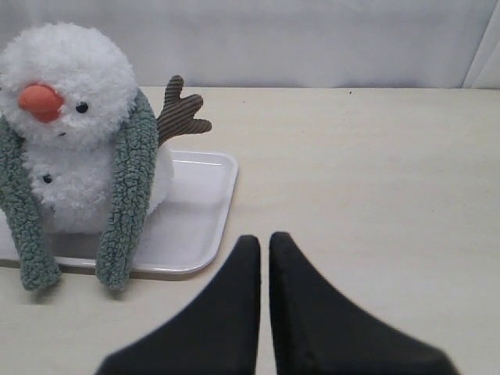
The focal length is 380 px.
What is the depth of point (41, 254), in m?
0.309
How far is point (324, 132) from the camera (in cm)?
56.0
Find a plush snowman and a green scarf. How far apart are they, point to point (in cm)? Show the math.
Plush snowman: at (75, 87), depth ~ 28.4 cm
Green scarf: at (128, 187), depth ~ 30.6 cm
Difference across the image ~ 8.1 cm
Depth difference = 30.6 - 28.4 = 2.2 cm
Total distance = sqrt(difference across the image**2 + depth difference**2) = sqrt(8.1**2 + 2.2**2) = 8.4 cm
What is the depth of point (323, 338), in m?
0.061
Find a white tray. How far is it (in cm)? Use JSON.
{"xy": [195, 219], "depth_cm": 40.2}
